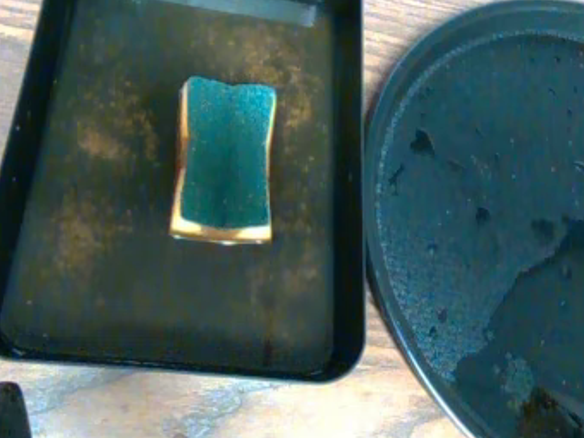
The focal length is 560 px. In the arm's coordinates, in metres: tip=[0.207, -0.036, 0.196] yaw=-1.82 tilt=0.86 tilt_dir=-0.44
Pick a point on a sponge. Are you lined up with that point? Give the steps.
Sponge: at (225, 115)
Spot straight below the gripper: (183, 431)
Offset right in the picture ~ 0.009 m
Offset up in the picture ~ 0.165 m
Picture right, in the arm's axes = (cos(yaw), sin(yaw)) = (cos(-1.82), sin(-1.82)) = (-0.247, -0.969)
Picture up, in the arm's axes = (-sin(yaw), cos(yaw)) = (0.969, -0.247)
Move = offset right * picture right + offset up * picture up = 0.009 * (-0.247, -0.969) + 0.165 * (0.969, -0.247) = (0.158, -0.049) m
Goal = tip + move = (0.207, -0.036) + (0.158, -0.049) = (0.365, -0.085) m
Length of the move = sqrt(0.158**2 + (-0.049)**2) = 0.165 m
Lined up (within 0.02 m)? 0.165 >= 0.02, so no
